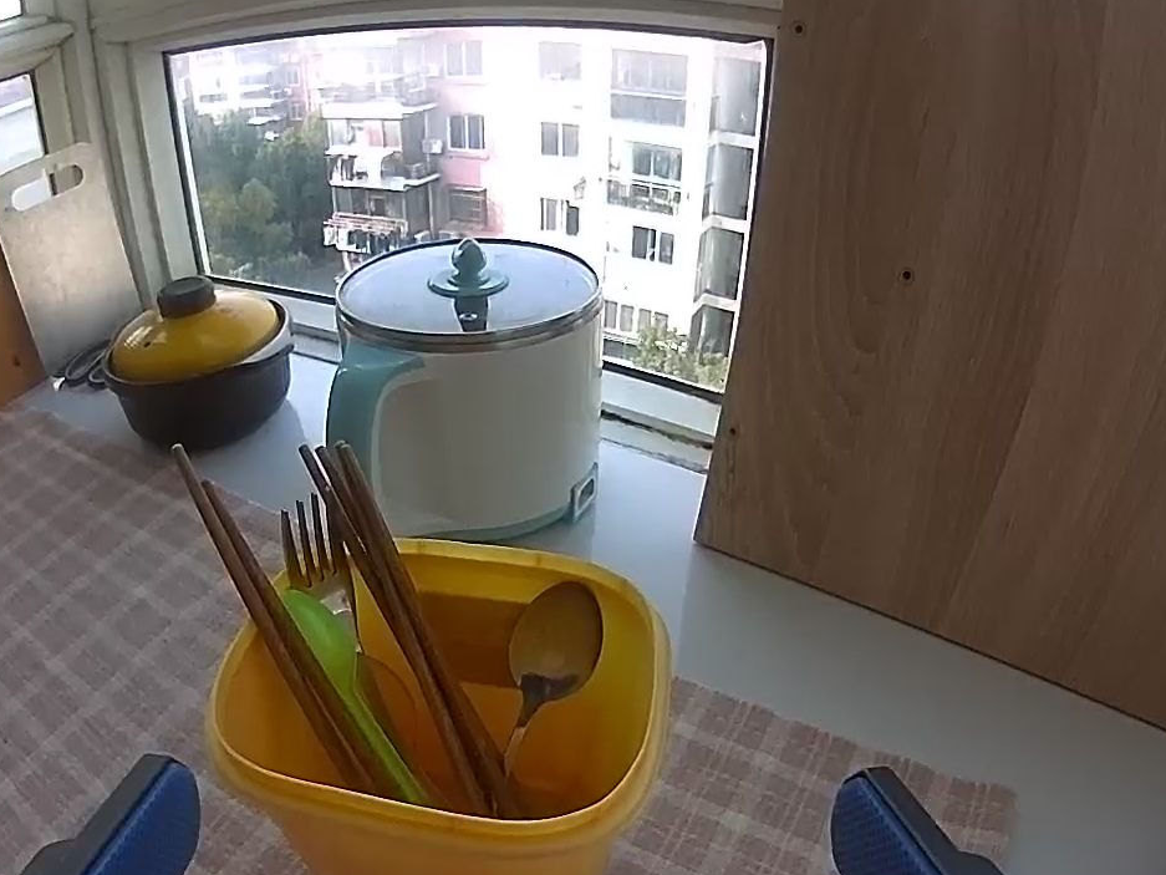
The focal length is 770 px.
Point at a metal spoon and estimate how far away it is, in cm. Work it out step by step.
Pixel: (554, 652)
Endpoints: (511, 675), (588, 678)
Size in pixels = sqrt((588 - 511)^2 + (678 - 675)^2) = 77 px
Real size: about 3.0 cm
Depth = focal length * real size / size in pixels = 770 * 3.0 / 77 = 30.0 cm
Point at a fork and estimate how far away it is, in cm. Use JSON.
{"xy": [315, 553], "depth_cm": 28.5}
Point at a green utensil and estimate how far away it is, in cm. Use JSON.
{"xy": [340, 683], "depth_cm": 27.2}
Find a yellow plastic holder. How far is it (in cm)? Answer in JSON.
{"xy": [452, 820], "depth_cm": 20.1}
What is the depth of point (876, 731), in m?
0.38
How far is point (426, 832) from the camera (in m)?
0.20
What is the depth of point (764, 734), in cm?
38.2
